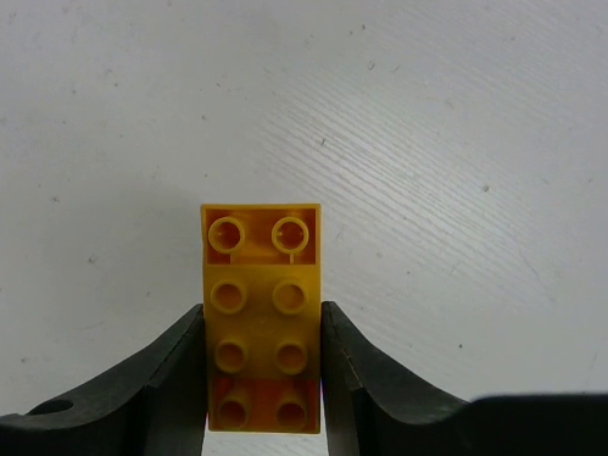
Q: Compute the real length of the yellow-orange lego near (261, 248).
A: 62 mm
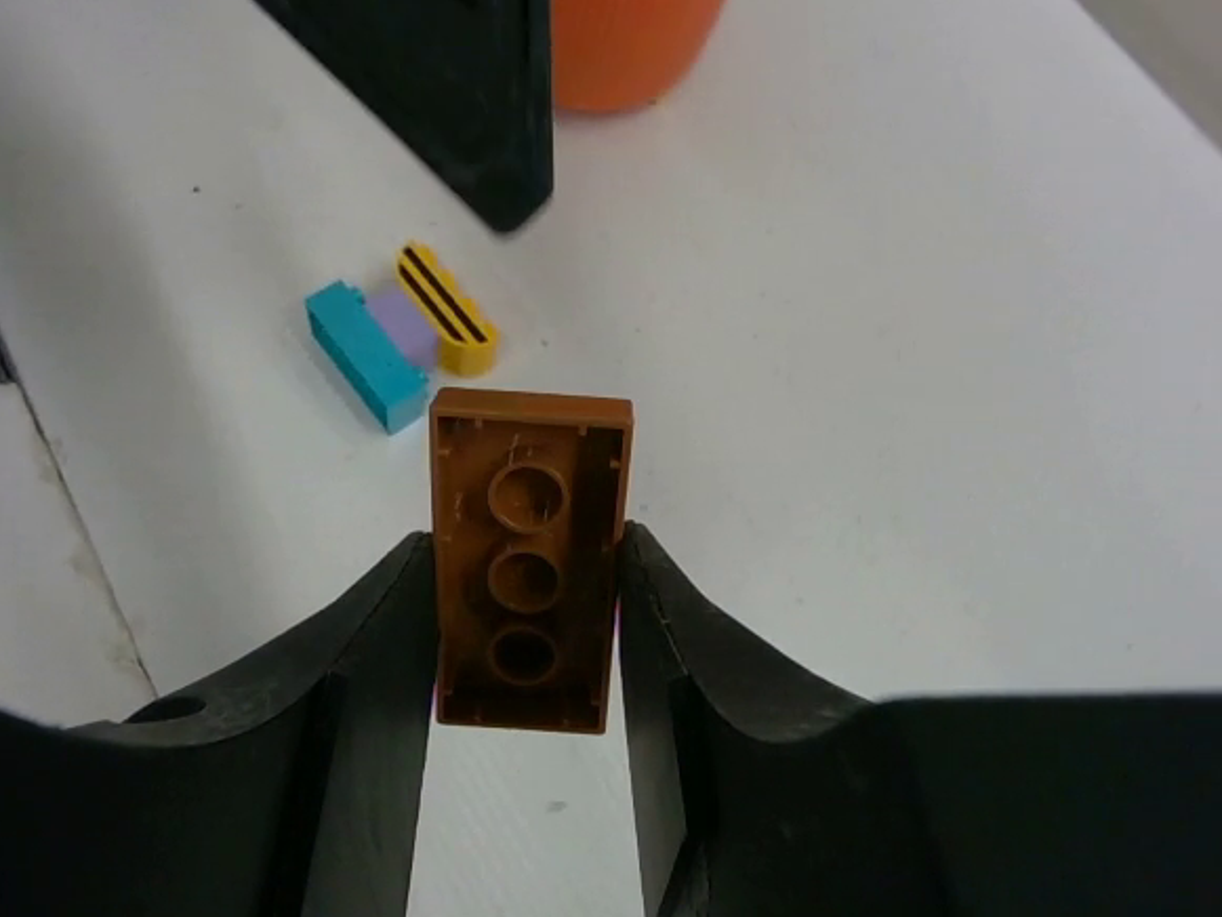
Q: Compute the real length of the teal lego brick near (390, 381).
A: 69 mm
